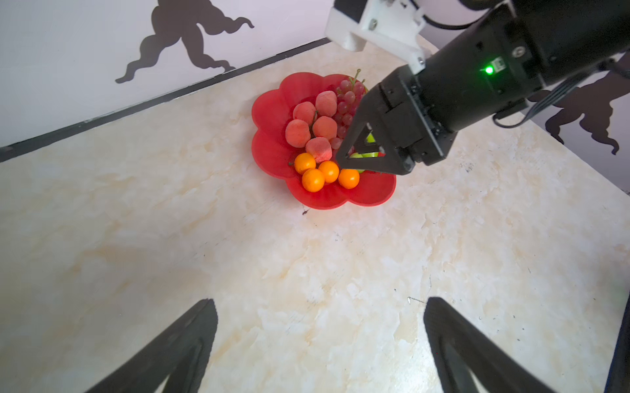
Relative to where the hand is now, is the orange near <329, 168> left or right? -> Confirmed: right.
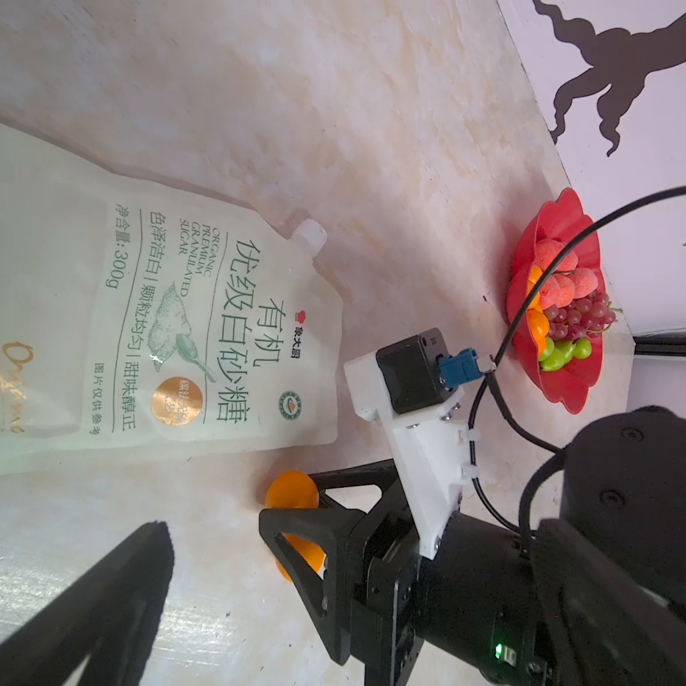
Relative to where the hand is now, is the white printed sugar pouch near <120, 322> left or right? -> Confirmed: left.
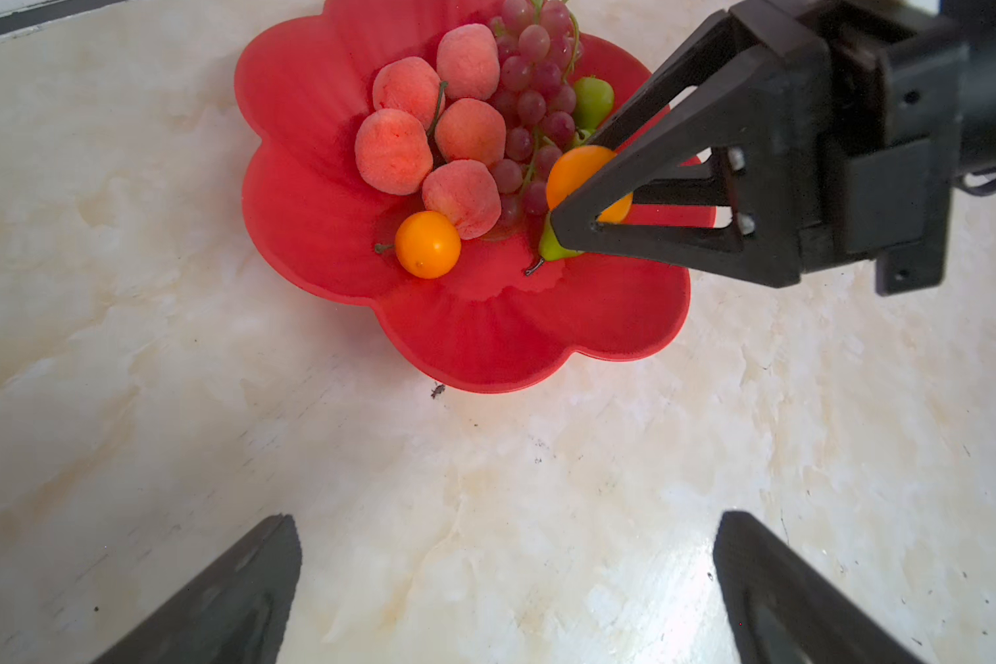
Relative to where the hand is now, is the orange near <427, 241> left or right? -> Confirmed: left.
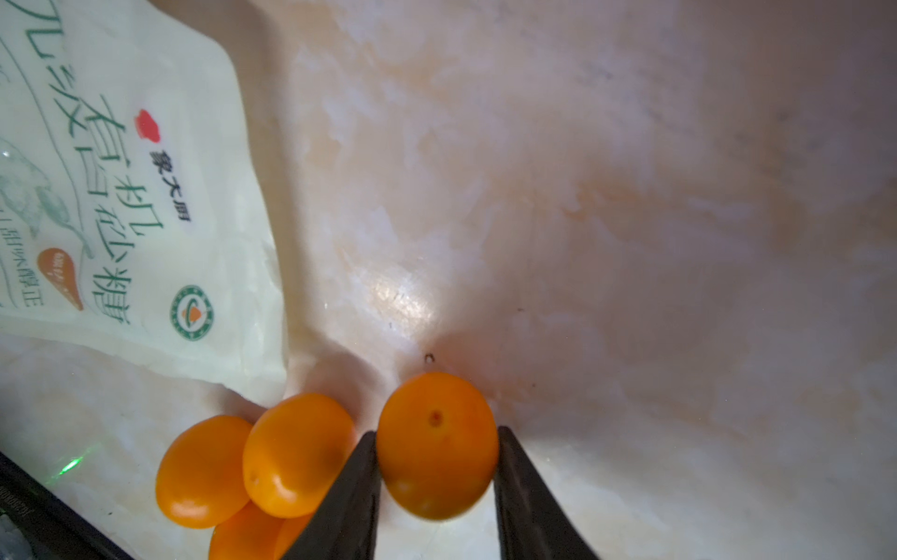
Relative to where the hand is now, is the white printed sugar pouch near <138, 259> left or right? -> Confirmed: left.
